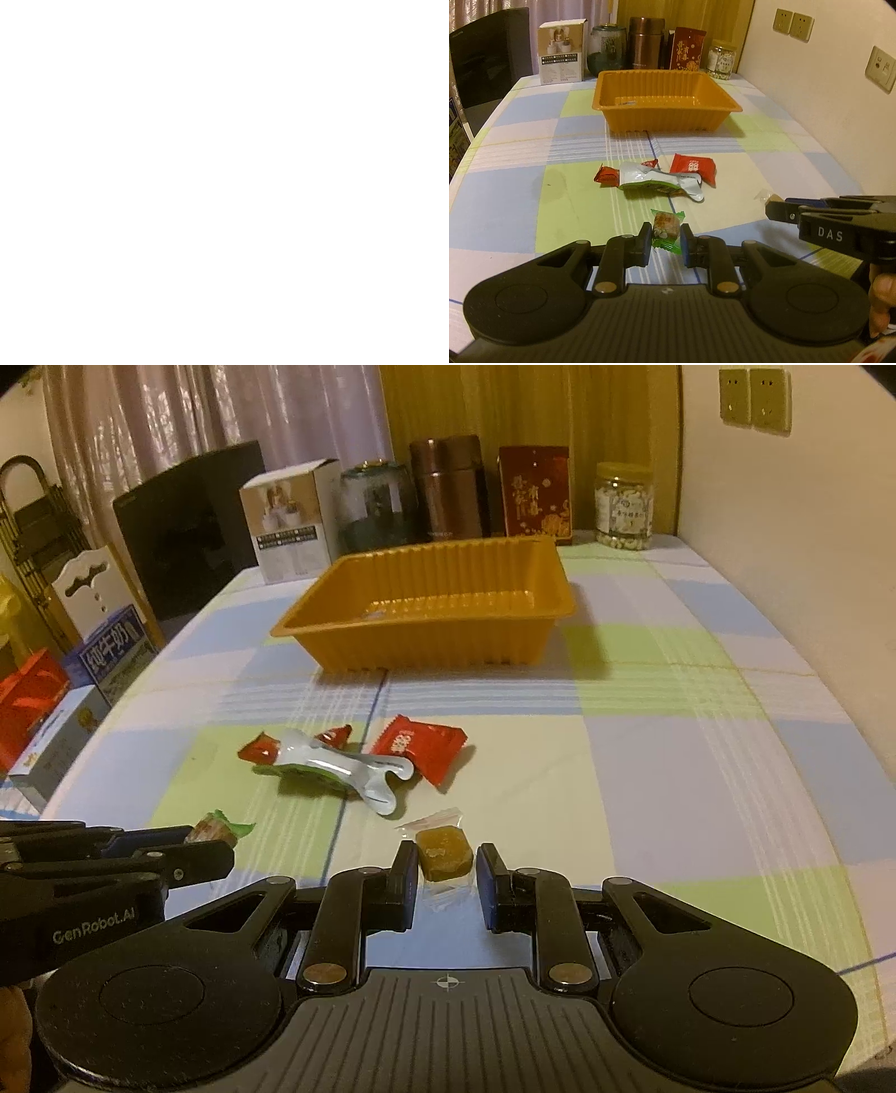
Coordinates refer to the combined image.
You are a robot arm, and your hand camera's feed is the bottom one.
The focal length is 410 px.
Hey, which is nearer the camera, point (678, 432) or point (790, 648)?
point (790, 648)

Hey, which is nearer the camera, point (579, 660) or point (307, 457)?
point (579, 660)

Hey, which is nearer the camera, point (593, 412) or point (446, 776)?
point (446, 776)

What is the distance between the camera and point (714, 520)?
0.487m

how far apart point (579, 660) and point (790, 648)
0.277m

